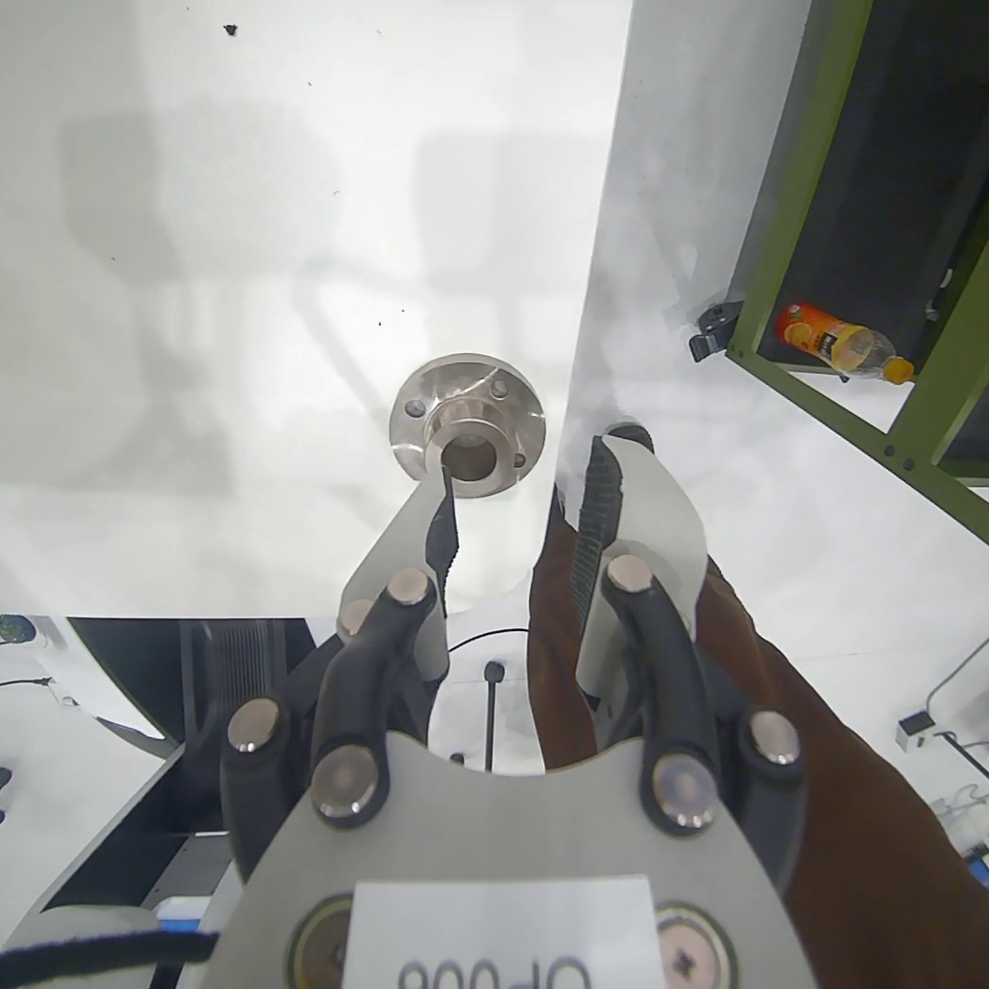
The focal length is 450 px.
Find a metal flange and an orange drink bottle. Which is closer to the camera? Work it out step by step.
Metal flange: pixel (467, 430), depth ≈ 14.4 cm
Orange drink bottle: pixel (838, 344), depth ≈ 57.4 cm
Compare the depths: 14.4 < 57.4
Answer: metal flange
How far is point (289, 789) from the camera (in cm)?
6.2
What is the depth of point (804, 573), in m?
1.181
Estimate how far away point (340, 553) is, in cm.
19.2
